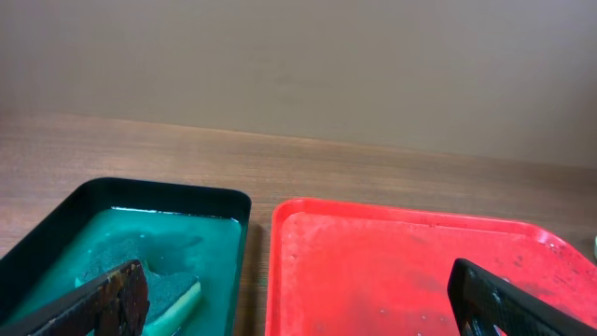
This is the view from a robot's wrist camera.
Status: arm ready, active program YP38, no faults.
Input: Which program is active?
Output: YP38
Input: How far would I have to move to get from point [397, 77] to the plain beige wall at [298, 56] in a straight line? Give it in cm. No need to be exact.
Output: 20 cm
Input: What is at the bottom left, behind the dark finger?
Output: A black-rimmed tray, teal inside
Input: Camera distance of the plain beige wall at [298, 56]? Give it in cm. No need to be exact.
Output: 55 cm
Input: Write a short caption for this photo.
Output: Two dark gripper fingers reach over a wooden surface holding a teal-lined tray and a red one.
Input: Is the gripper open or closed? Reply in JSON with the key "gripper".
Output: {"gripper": "open"}
